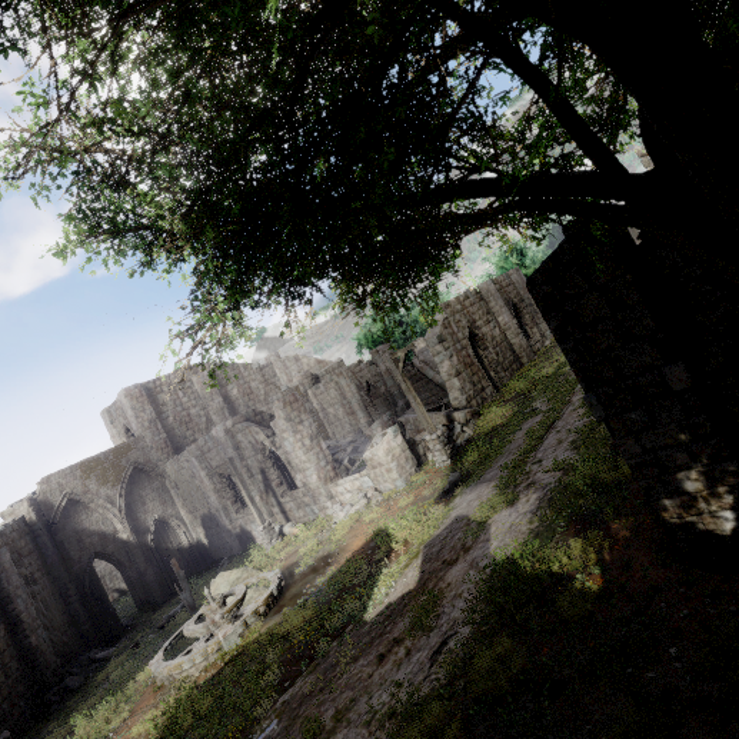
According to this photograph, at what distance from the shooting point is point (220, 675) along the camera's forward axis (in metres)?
11.6

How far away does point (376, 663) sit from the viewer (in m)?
8.60

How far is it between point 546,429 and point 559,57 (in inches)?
546

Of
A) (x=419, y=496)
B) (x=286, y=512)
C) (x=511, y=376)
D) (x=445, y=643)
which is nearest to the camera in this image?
(x=445, y=643)

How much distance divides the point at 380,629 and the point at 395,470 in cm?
864

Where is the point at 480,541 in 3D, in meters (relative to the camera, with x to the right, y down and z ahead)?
(2.49, 3.79, 10.52)

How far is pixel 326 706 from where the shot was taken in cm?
826

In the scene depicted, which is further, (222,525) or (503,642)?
(222,525)

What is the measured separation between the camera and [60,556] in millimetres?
26166

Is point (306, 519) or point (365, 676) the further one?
point (306, 519)

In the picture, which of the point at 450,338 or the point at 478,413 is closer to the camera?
the point at 478,413

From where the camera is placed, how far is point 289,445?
21758 mm

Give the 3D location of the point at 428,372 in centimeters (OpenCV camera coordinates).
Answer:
(425, 15, 3302)

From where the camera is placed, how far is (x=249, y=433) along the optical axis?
24.1 meters

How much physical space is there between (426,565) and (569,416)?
7.27 meters

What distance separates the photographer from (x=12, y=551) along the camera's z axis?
2298 cm

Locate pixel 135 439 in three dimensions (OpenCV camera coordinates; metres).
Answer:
(-15.79, 4.66, 31.31)

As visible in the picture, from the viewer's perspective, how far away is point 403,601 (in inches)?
397

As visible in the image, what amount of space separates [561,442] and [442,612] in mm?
6523

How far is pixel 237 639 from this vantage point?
12970 millimetres

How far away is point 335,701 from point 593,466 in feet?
23.3

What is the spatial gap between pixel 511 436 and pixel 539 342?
656 inches

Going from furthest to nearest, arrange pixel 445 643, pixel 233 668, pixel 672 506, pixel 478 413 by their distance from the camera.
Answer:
pixel 478 413, pixel 233 668, pixel 445 643, pixel 672 506
